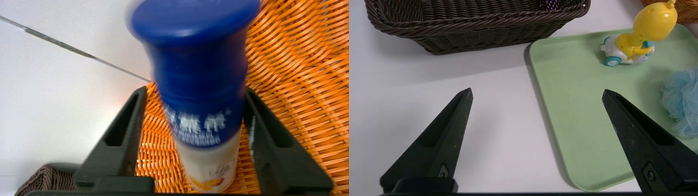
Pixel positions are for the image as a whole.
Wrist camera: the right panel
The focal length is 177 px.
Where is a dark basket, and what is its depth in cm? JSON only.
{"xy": [472, 27], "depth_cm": 22.5}
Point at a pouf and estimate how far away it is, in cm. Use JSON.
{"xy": [681, 101], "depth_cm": 28.4}
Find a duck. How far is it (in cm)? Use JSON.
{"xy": [638, 40], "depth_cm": 28.9}
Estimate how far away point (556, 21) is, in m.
0.263
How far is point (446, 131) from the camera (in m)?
0.081
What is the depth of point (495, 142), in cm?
26.5
